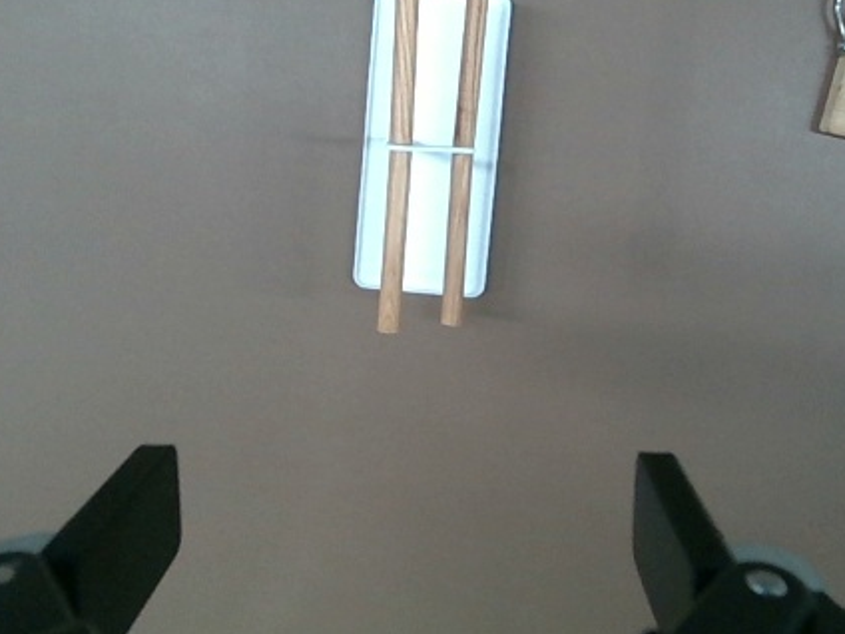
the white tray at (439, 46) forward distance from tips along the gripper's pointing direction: 0.412 metres.
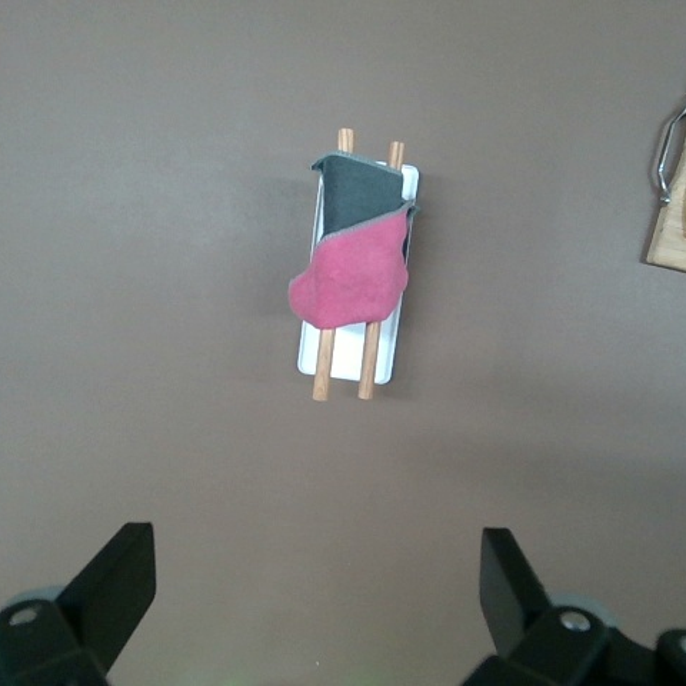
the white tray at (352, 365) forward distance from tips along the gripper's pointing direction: 0.419 metres.
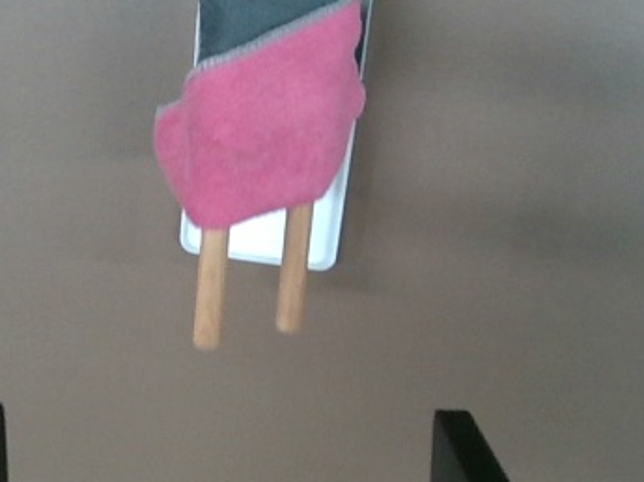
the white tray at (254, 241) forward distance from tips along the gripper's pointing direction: 0.300 metres.
